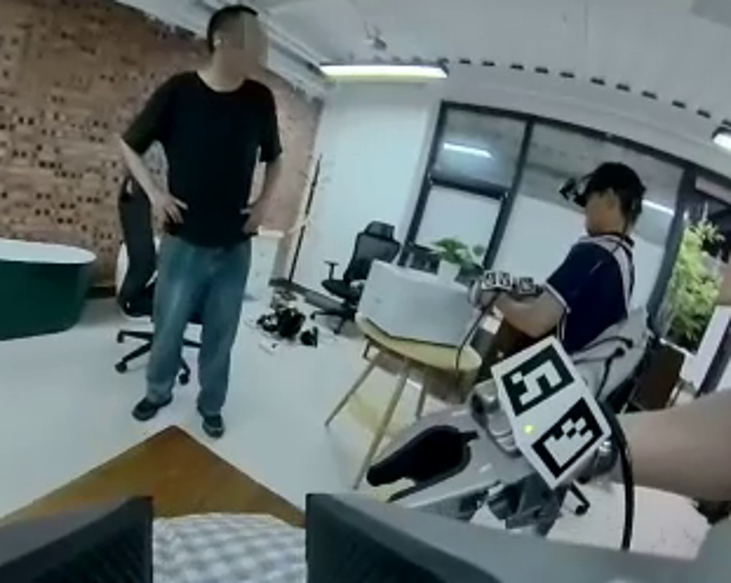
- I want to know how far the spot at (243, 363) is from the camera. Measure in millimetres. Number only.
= 2391
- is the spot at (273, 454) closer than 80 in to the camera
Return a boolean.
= true
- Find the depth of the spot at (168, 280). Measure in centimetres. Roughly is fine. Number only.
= 138
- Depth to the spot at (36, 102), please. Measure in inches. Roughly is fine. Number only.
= 70
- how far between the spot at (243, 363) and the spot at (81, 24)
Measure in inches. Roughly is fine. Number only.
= 121
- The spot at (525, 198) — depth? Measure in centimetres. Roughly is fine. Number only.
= 436
